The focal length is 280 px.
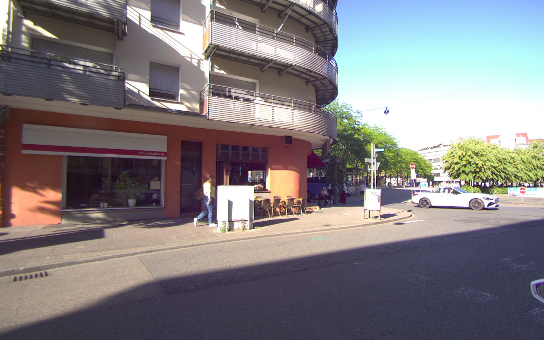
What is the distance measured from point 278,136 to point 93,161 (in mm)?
10188

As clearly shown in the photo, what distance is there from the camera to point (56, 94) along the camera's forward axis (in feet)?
27.5

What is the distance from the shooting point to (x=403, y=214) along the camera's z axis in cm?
1368

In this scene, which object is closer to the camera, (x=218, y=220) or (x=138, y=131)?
(x=218, y=220)

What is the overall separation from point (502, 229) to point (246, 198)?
8330 millimetres

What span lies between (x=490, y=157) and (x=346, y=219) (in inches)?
1487

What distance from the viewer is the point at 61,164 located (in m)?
9.69

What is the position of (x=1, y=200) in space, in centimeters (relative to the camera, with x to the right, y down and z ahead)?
(-861, 87, 882)

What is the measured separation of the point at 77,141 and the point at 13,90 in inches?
88.6

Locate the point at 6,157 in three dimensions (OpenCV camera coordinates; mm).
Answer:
(-8511, -450, 8883)

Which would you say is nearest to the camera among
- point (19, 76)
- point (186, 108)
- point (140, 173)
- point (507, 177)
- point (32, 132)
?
point (19, 76)

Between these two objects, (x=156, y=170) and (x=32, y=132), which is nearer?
(x=32, y=132)

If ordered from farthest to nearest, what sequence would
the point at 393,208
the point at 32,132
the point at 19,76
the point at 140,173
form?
1. the point at 393,208
2. the point at 140,173
3. the point at 32,132
4. the point at 19,76

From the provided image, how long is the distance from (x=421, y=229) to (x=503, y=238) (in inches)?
85.8

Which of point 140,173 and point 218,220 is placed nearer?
point 218,220

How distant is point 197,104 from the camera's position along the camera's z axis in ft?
38.3

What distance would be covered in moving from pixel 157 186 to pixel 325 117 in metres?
8.60

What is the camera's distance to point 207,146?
40.0 feet

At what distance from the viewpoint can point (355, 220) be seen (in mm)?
10940

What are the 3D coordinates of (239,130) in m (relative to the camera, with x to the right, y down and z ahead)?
(-1.60, -1.86, 12.91)

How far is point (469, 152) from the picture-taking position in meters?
34.0

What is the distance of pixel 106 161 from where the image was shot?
13.6 m

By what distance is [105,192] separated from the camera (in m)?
12.0
